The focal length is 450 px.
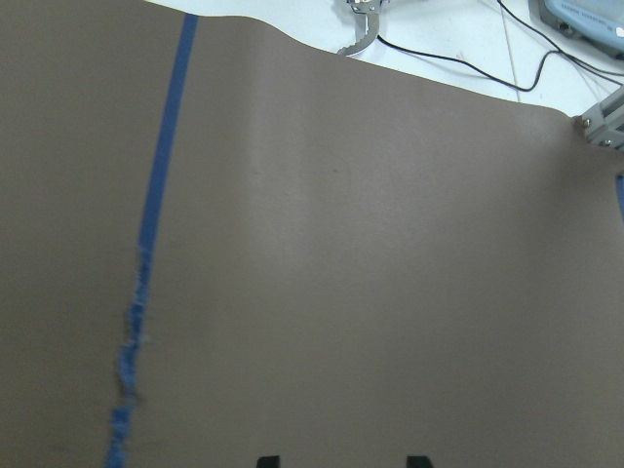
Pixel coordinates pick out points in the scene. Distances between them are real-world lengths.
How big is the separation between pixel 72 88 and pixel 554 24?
26.80 inches

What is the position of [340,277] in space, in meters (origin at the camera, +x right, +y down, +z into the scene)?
(0.019, 0.027, 0.304)

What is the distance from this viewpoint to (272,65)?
359 mm

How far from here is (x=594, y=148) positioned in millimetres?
433

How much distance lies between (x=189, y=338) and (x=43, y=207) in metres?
0.117

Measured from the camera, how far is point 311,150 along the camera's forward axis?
0.338m

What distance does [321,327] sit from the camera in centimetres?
28.7

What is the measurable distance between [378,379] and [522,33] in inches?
23.43

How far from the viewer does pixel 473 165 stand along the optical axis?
38.0cm

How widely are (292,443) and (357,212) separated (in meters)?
0.159

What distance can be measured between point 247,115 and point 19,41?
0.159 m

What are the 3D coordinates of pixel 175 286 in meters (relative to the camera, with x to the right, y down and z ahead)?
(-0.082, 0.030, 0.271)

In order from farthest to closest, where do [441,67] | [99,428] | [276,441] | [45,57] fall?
[441,67] → [45,57] → [276,441] → [99,428]

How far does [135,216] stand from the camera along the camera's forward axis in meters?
0.280

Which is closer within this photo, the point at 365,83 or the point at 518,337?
the point at 518,337

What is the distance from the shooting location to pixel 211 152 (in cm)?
31.3

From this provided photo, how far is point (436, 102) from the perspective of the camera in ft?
1.301

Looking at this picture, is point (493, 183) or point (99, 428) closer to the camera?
point (99, 428)

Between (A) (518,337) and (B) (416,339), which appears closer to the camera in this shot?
(B) (416,339)

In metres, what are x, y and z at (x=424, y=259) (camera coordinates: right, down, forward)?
(0.081, 0.017, 0.329)

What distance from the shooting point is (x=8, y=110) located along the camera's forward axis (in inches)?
11.17

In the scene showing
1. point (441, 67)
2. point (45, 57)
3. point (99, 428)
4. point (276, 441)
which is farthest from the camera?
point (441, 67)

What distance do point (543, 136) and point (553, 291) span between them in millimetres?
155
